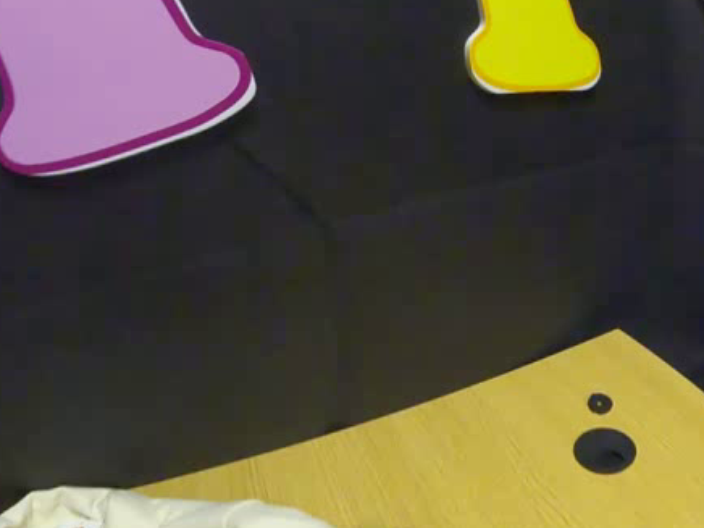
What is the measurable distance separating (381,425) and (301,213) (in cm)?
24.4

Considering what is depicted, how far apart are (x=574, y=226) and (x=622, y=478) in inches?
9.34

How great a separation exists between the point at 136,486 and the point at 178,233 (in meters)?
0.288

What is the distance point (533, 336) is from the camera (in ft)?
1.603

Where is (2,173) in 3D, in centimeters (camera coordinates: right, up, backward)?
(-18.6, 6.8, -23.8)

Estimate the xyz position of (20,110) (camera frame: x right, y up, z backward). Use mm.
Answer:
(-165, 105, -227)

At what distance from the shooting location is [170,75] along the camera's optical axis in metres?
0.256

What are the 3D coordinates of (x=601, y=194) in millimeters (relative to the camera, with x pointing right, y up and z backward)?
(235, 83, -436)

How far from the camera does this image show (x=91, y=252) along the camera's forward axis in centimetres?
28.4

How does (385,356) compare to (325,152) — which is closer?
(325,152)

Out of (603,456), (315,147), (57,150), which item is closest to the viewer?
(57,150)

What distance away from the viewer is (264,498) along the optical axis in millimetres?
384

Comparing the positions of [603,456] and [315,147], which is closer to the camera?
[315,147]

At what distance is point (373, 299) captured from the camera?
38.8 centimetres

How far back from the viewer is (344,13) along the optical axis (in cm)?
28.4

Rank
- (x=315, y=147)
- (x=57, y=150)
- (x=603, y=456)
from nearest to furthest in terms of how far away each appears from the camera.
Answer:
(x=57, y=150)
(x=315, y=147)
(x=603, y=456)

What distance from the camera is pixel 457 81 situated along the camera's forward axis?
0.332m

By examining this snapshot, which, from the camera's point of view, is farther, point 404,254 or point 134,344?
point 404,254

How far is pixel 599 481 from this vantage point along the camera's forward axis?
1.135 feet

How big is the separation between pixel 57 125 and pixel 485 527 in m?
0.404

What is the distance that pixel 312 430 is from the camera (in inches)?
17.33

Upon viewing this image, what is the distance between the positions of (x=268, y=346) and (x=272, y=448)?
134 mm

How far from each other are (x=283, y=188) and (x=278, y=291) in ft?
0.273
